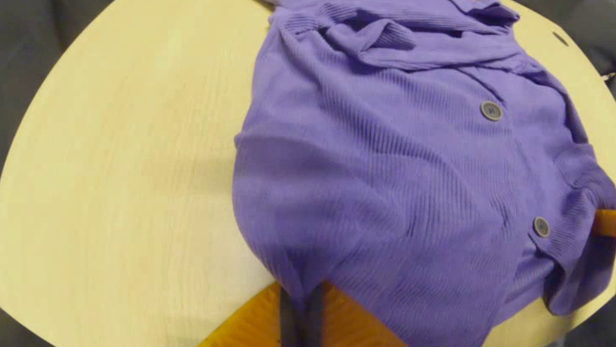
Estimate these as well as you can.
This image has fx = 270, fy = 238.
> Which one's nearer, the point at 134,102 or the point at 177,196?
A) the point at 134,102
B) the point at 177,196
B)
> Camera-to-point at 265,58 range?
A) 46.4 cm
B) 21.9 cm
B)
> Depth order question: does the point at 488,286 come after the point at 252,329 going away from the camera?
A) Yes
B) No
A)
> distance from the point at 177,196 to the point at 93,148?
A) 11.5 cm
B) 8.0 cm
A)
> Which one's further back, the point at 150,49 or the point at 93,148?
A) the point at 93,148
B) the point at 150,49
B)
